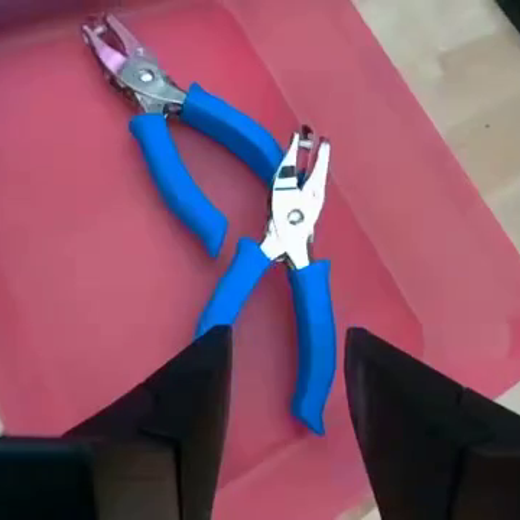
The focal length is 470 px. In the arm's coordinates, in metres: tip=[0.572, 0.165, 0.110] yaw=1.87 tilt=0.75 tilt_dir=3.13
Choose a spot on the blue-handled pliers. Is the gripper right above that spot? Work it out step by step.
Blue-handled pliers: at (133, 72)
Where the gripper would land: (200, 390)
Gap right in the image: about -0.042 m
Gap up in the image: about 0.147 m
Image right, in the arm's axes = (cos(yaw), sin(yaw)) = (cos(1.87), sin(1.87)) = (-0.295, 0.956)
Image up, in the arm's axes = (-sin(yaw), cos(yaw)) = (-0.956, -0.295)
Move = gap right * image right + gap up * image up = -0.042 * (-0.295, 0.956) + 0.147 * (-0.956, -0.295) = (-0.128, -0.084) m
Target = tip + move = (0.572, 0.165) + (-0.128, -0.084) = (0.444, 0.081) m
Length of the move = sqrt((-0.128)^2 + (-0.084)^2) = 0.153 m
Lined up (within 0.02 m)? 0.153 >= 0.02, so no
